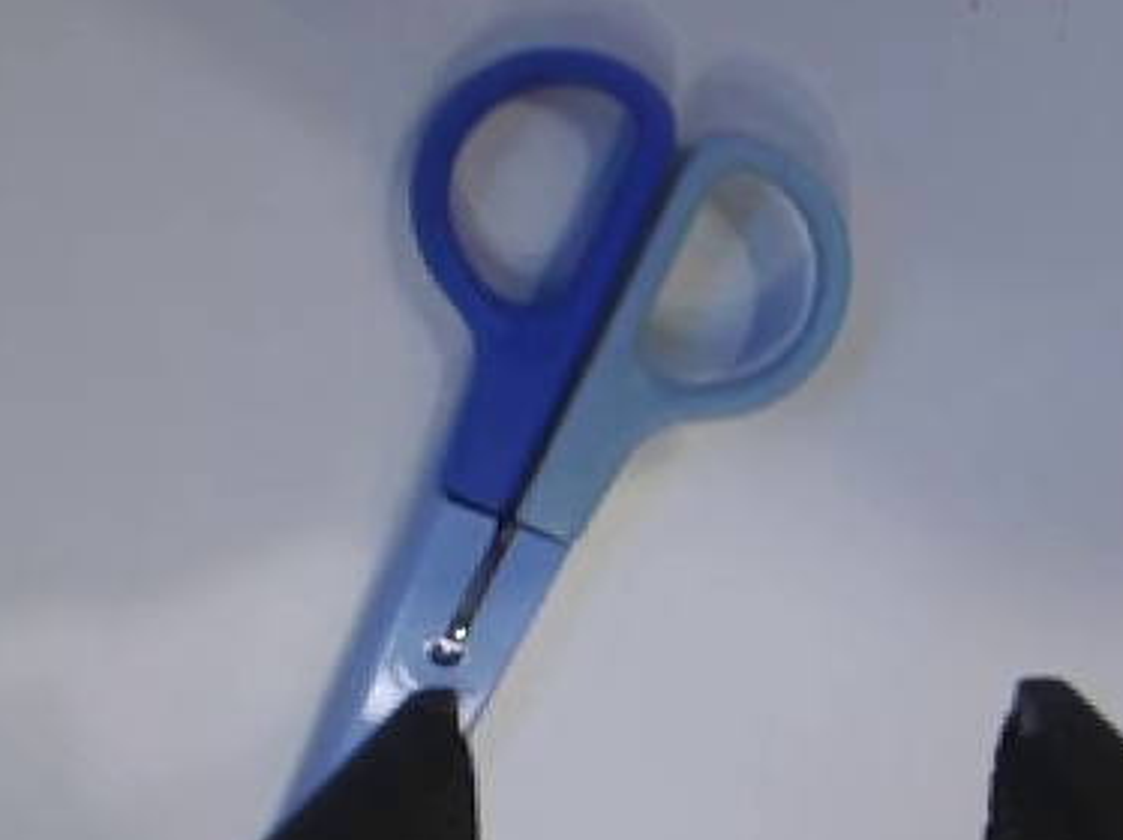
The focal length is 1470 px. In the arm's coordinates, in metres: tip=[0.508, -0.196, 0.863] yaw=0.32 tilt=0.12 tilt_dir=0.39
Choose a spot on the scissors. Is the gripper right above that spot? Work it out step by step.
Scissors: at (541, 385)
Where the gripper would land: (655, 406)
Offset right in the image ≈ -0.014 m
Offset up in the image ≈ 0.003 m
Image right, in the arm's axes = (cos(yaw), sin(yaw)) = (cos(0.32), sin(0.32)) = (0.949, 0.315)
Image up, in the arm's axes = (-sin(yaw), cos(yaw)) = (-0.315, 0.949)
Move = offset right × image right + offset up × image up = -0.014 × (0.949, 0.315) + 0.003 × (-0.315, 0.949) = (-0.014, -0.002) m
New position = tip + move = (0.508, -0.196) + (-0.014, -0.002) = (0.494, -0.198) m
Length of the move = √((-0.014)² + (-0.002)²) = 0.014 m
Lined up (within 0.02 m)? 0.014 < 0.02, so yes
